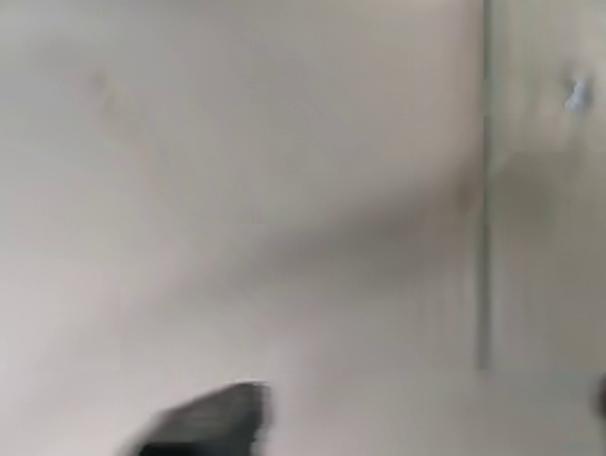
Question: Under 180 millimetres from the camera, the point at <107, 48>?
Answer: Nope

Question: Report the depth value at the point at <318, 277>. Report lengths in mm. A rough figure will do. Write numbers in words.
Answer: Two hundred four millimetres

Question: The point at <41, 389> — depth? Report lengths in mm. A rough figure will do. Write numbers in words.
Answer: One hundred seventy-four millimetres

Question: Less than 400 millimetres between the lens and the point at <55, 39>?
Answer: Yep

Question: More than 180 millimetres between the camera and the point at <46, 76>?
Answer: Yep

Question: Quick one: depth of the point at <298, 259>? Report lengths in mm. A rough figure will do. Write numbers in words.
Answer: Two hundred seven millimetres

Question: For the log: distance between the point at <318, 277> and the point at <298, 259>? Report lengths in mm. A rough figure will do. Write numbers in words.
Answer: Seven millimetres

